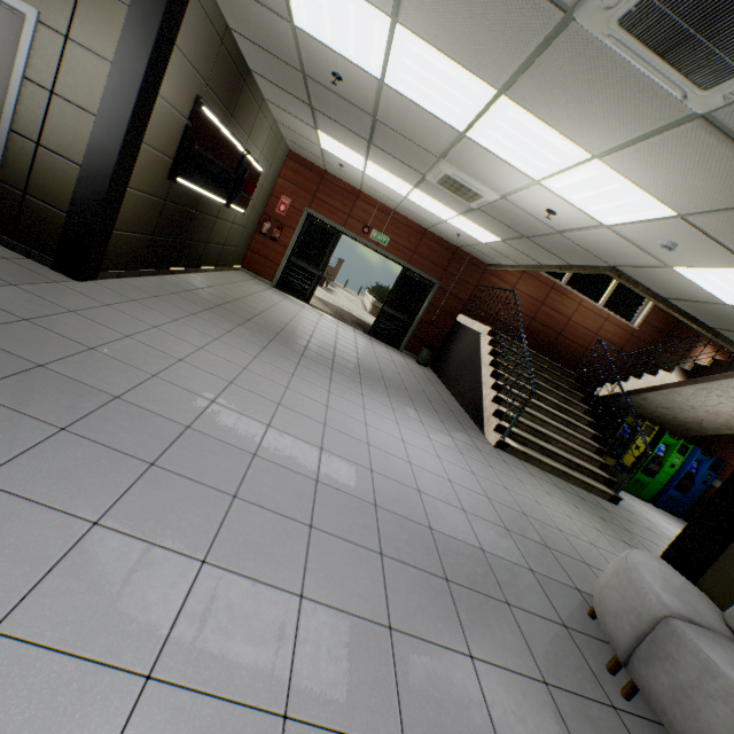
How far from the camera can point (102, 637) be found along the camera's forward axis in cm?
128

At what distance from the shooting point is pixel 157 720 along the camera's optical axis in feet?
3.79

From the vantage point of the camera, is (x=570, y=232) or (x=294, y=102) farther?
(x=294, y=102)

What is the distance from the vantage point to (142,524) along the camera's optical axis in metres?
1.74

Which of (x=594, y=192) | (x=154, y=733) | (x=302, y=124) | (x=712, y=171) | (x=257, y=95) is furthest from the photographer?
(x=302, y=124)

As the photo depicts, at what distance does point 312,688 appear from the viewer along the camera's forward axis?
146 cm

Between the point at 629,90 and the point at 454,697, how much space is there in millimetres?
3594

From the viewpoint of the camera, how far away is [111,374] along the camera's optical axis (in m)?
2.72

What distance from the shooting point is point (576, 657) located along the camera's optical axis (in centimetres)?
239

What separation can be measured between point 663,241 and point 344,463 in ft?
13.3

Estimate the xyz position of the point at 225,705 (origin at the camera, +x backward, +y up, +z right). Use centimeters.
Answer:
(-127, -118, -49)

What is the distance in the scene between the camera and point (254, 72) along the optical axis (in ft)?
17.8

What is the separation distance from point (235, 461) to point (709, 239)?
182 inches

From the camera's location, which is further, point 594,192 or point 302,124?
point 302,124

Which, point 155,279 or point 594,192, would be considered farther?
point 155,279

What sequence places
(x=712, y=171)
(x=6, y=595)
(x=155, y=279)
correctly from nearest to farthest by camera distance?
(x=6, y=595) → (x=712, y=171) → (x=155, y=279)

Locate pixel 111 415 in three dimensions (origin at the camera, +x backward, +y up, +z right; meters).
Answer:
(-2.32, -0.31, -1.61)

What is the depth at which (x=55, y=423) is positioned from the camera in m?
2.04

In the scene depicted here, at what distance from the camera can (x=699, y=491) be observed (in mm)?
8195

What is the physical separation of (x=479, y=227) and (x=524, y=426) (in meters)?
3.88

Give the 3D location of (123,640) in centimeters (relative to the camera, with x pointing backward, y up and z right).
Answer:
(-130, -97, -86)

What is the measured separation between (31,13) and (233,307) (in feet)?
12.0

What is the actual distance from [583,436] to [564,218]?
474 centimetres
